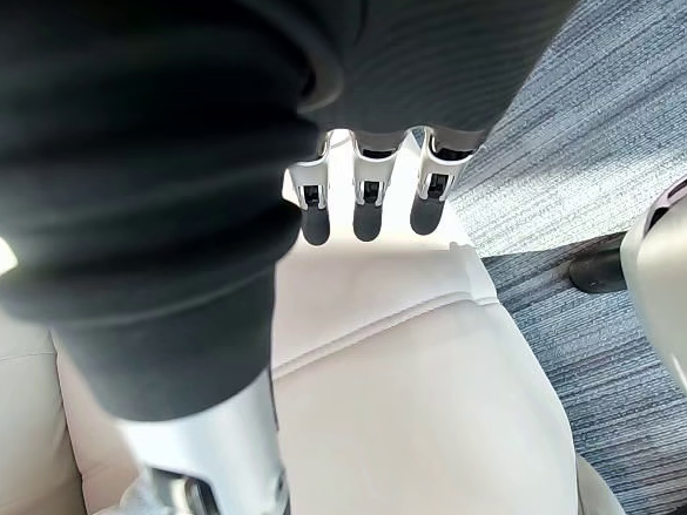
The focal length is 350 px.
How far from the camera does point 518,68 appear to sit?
0.234 feet

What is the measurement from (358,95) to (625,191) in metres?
0.557

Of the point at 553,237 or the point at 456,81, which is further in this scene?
the point at 553,237

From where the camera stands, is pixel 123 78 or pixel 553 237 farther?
pixel 553 237

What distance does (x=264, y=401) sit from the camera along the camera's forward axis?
77 millimetres

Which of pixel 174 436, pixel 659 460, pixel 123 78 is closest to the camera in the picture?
pixel 123 78

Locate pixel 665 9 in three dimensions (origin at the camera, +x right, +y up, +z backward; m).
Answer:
(0.420, 0.324, -0.453)

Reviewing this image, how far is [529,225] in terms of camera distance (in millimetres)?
534

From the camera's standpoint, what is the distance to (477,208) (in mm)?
569

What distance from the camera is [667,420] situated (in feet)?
1.531

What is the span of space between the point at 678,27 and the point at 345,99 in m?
0.630

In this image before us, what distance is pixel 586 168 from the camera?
498 mm

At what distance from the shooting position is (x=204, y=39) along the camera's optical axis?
4.3cm

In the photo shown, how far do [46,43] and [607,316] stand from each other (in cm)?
63.0

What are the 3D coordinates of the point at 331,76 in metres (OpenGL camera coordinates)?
(-0.002, 0.032, -0.063)

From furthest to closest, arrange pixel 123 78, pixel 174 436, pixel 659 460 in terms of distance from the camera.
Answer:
pixel 659 460
pixel 174 436
pixel 123 78

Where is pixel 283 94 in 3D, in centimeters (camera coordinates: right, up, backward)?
(-0.9, 2.4, -5.4)

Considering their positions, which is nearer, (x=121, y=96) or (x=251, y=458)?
(x=121, y=96)

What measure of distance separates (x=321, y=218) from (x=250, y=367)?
0.359 feet

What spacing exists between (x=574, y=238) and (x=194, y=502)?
1.878 feet

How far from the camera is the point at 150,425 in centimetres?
6.7

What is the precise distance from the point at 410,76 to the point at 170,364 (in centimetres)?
6.8

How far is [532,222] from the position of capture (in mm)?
530
